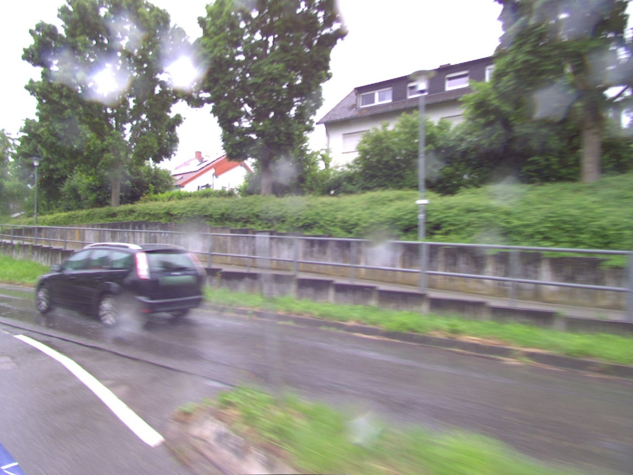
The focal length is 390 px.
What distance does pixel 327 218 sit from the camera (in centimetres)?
1141

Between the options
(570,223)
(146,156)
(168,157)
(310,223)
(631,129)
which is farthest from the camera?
(168,157)

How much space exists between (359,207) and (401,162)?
18.8 ft

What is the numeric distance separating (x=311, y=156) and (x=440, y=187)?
22.5 feet

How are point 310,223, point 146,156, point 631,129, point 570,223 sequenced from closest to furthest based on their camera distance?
point 570,223 → point 310,223 → point 631,129 → point 146,156

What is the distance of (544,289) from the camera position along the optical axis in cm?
808

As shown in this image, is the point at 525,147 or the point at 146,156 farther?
the point at 146,156

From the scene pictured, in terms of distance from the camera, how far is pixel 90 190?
25075 millimetres

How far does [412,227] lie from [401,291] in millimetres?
2383

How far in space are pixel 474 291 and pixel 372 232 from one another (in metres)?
2.94

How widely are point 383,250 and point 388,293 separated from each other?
250 cm

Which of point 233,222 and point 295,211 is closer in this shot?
point 295,211

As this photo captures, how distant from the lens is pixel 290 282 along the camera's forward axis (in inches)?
353

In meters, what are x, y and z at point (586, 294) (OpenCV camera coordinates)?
(5.04, 1.03, 7.77)

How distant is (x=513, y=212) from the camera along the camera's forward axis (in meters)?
9.06

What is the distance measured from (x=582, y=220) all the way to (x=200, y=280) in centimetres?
744

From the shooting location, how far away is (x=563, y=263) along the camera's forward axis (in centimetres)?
797

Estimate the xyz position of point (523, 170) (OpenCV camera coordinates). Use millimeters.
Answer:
(7328, -2329, 14589)

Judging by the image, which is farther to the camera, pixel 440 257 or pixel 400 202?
pixel 400 202

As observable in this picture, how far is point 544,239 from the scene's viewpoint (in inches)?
345

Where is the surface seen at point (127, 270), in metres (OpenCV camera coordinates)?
(-3.56, 0.60, 7.19)

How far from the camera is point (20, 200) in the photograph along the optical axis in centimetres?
4360

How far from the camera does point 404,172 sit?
16410 mm
